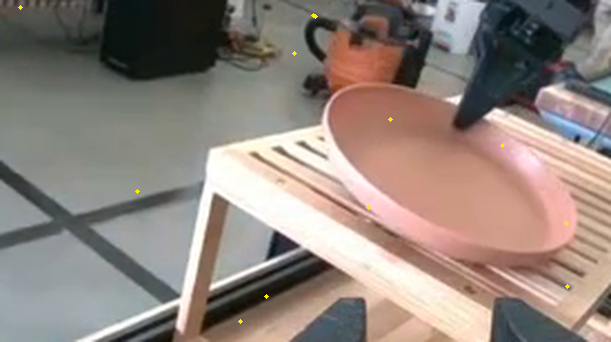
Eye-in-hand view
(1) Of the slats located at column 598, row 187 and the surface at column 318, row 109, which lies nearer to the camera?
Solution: the slats located at column 598, row 187
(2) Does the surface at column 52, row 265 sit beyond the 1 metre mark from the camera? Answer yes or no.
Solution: yes
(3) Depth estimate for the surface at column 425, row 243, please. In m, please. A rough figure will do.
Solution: roughly 0.4 metres
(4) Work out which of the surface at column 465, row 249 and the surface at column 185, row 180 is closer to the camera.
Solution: the surface at column 465, row 249
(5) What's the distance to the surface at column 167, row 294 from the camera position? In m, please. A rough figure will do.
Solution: roughly 2.1 metres
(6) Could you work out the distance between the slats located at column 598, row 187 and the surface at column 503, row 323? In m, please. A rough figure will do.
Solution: roughly 0.6 metres
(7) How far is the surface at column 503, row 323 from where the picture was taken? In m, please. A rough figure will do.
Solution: roughly 0.1 metres
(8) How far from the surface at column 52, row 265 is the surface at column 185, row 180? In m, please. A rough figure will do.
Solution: roughly 0.8 metres
